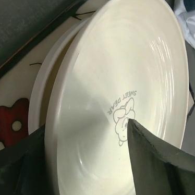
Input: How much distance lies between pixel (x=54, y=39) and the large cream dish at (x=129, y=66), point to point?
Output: Approximately 7.0 cm.
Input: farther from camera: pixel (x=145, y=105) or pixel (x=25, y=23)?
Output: Pixel (x=145, y=105).
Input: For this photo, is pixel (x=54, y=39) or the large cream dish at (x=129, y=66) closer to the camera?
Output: Pixel (x=54, y=39).
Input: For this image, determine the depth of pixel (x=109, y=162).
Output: Approximately 18.3 cm.
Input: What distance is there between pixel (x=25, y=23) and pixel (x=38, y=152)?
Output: Approximately 10.8 cm.
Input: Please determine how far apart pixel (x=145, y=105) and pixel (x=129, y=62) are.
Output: Approximately 5.2 cm.
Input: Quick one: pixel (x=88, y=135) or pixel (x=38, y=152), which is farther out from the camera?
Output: Pixel (x=88, y=135).
